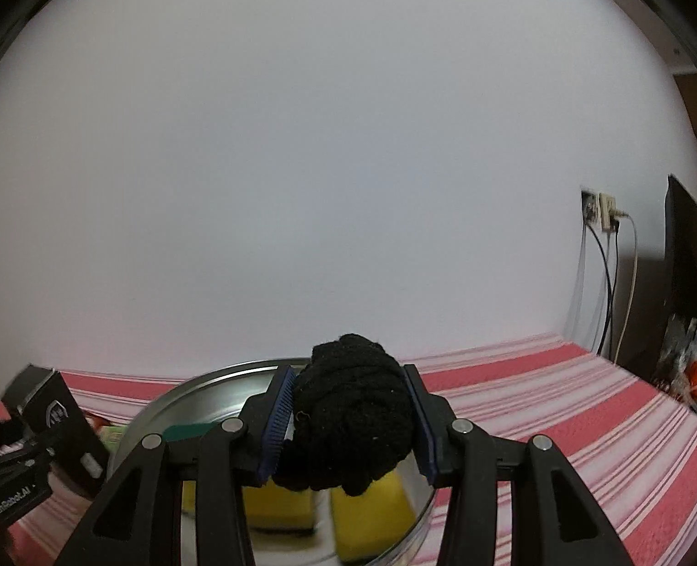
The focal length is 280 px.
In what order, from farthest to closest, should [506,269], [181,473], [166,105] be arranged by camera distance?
[506,269] > [166,105] > [181,473]

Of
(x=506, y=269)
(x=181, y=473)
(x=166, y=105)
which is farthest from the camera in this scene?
(x=506, y=269)

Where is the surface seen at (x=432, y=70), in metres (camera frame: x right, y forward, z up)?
(0.124, 0.320, 0.316)

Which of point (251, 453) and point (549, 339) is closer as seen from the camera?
point (251, 453)

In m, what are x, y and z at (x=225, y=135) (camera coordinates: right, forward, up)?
(-0.160, 0.315, 0.198)

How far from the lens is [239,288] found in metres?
0.37

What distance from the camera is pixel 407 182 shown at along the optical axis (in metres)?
0.36

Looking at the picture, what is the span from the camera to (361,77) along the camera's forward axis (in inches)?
12.40

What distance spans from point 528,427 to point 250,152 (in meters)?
0.49

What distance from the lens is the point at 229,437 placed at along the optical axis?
67 mm

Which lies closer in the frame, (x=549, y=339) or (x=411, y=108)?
(x=411, y=108)

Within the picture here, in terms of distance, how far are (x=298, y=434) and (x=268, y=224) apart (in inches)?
12.26

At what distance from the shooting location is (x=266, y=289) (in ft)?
1.24

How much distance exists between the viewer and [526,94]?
13.78 inches

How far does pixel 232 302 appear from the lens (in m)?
0.38

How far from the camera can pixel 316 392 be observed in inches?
3.62

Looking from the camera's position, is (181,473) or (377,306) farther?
(377,306)

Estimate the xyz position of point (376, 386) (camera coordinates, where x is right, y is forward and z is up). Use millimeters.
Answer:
(10, 92, -35)

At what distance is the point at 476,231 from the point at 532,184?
0.15 meters

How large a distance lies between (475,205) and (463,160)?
0.228ft

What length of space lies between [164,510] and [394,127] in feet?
1.36

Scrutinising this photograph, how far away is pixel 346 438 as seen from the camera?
7.9 centimetres

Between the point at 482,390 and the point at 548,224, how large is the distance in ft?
1.02
